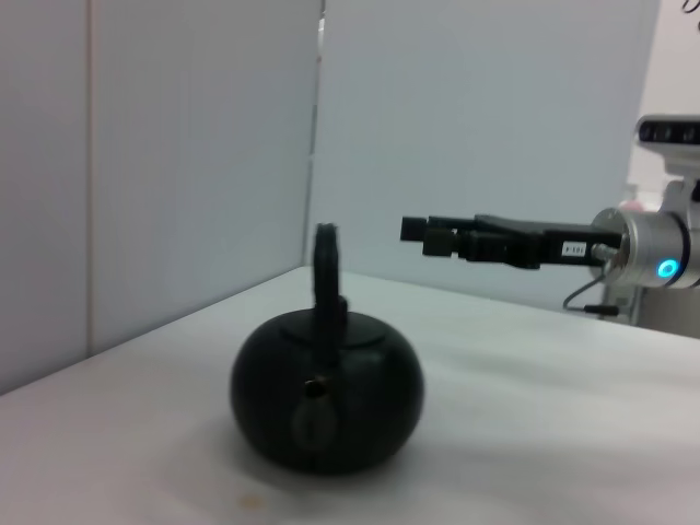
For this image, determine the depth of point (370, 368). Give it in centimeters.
41.0 cm.
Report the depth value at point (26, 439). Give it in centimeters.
45.0 cm.
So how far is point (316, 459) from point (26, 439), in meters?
0.199 m.
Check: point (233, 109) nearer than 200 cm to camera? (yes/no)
Yes.
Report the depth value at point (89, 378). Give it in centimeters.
54.5 cm.
